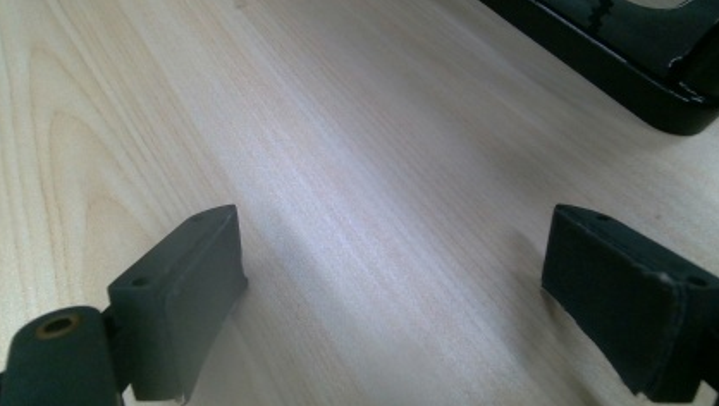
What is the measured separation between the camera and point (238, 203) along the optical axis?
0.113m

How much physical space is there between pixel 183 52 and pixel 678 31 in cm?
17.8

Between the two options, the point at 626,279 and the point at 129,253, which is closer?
the point at 626,279

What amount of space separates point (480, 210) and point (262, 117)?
7.8 cm

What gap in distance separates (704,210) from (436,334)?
0.089m

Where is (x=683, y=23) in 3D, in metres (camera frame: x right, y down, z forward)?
(0.111, -0.062, 0.128)

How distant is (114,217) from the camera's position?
0.112 metres

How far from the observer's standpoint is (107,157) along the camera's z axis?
0.122 m

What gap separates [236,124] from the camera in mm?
128

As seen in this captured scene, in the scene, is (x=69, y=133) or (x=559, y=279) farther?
(x=69, y=133)

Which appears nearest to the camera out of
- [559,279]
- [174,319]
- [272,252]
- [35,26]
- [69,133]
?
[174,319]

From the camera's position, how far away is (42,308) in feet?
0.326

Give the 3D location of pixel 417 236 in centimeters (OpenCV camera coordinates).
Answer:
(1.6, 1.0, 10.7)

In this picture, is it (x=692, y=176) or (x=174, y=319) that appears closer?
(x=174, y=319)

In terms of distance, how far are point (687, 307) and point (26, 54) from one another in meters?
0.216

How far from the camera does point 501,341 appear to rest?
0.093 m

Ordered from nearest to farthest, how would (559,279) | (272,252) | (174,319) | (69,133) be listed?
(174,319)
(559,279)
(272,252)
(69,133)

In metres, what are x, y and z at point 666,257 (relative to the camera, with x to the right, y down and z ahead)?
(0.053, 0.009, 0.064)

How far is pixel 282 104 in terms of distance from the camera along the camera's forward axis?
132mm

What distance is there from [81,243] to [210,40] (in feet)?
0.294

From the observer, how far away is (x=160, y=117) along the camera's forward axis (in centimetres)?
13.0

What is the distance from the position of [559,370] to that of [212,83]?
141 millimetres

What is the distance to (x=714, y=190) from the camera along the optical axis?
0.368ft
